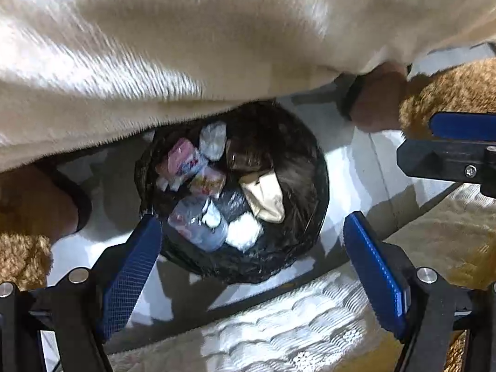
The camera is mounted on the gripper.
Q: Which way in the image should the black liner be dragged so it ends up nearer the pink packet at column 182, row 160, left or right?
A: Left
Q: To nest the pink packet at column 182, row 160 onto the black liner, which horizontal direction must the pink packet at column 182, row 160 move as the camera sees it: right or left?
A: Right
